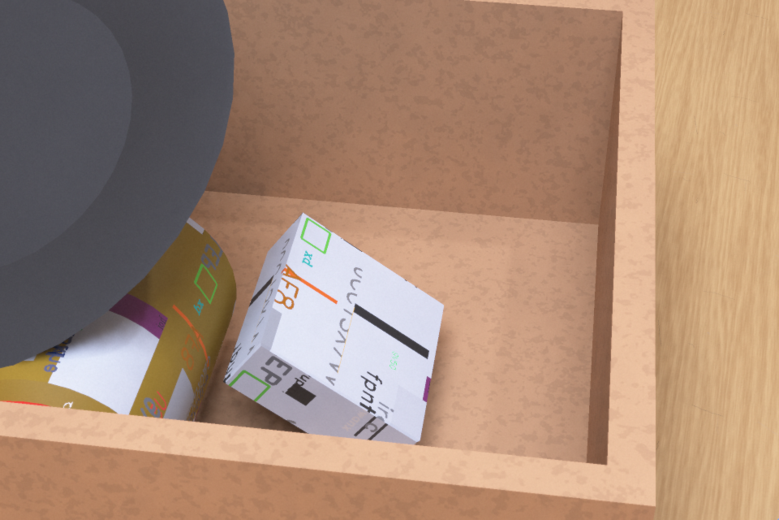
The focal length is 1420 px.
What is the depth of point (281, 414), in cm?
54.9
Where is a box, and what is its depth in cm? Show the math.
Position in the image: (337, 340)
Edges: (254, 292), (427, 396)
Size in the image = sqrt((427 - 254)^2 + (396 - 292)^2) = 202 px
Real size ≈ 8.2 cm
Depth = focal length * real size / size in the image = 1420 * 8.2 / 202 = 57.6 cm
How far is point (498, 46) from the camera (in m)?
0.640
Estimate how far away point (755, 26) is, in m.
0.852
